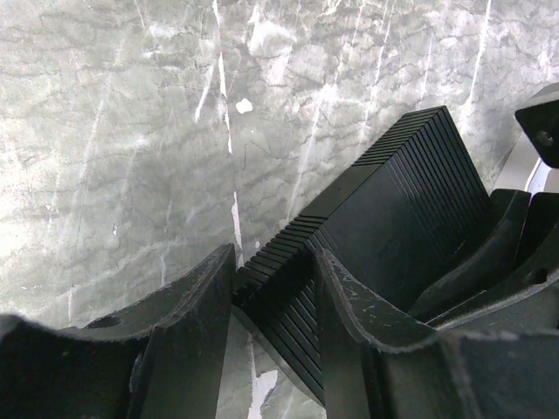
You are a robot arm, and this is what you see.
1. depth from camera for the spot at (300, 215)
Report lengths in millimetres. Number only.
172
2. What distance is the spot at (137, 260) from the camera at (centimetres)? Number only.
14.6
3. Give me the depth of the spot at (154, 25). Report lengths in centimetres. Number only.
14.7
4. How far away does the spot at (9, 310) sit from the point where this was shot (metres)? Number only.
0.127
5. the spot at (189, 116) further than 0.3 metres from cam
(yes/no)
No.
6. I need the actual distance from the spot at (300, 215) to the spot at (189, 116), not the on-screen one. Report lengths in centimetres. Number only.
6.4
